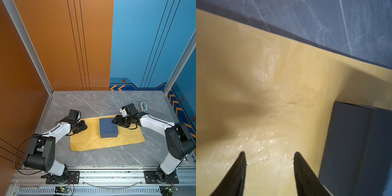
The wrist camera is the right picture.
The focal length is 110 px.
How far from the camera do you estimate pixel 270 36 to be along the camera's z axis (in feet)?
0.367

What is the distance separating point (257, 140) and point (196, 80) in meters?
0.084

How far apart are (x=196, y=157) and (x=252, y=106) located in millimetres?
68

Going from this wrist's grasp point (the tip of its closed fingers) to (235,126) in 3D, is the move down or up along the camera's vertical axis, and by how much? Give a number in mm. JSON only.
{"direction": "up", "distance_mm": 21}

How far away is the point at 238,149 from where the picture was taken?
109 millimetres

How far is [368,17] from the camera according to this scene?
211 millimetres

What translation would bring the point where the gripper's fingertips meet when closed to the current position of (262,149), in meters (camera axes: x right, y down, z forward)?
(-0.016, 0.008, 0.034)

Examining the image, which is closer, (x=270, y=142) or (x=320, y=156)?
(x=270, y=142)

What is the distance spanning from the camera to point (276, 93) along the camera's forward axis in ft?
0.414

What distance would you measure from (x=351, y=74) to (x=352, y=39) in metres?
0.051

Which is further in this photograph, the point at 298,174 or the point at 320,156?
the point at 320,156

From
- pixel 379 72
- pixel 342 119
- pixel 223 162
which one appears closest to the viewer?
pixel 223 162

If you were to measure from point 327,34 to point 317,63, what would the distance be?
0.130 ft

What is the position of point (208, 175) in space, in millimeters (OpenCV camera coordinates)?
(-84, 72, 95)

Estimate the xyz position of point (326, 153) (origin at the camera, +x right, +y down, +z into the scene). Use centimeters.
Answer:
(4.9, 8.3, 19.2)

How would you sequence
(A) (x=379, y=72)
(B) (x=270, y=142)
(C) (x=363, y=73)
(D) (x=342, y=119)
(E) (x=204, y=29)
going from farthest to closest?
(A) (x=379, y=72) → (C) (x=363, y=73) → (D) (x=342, y=119) → (B) (x=270, y=142) → (E) (x=204, y=29)

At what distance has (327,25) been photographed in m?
0.158

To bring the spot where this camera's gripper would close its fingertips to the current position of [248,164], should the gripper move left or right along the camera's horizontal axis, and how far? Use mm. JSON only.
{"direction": "left", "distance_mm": 31}

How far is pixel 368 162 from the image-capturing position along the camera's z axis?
150 millimetres

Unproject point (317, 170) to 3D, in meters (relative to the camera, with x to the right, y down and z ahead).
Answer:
(0.037, 0.111, 0.195)

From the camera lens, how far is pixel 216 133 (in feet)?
0.305

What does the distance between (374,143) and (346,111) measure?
0.146ft

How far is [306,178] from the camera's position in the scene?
0.070 m

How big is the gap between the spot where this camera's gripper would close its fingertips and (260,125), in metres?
0.038

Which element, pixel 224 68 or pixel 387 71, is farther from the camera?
pixel 387 71

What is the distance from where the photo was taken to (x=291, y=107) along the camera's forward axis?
0.142m

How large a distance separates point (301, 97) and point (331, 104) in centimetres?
6.1
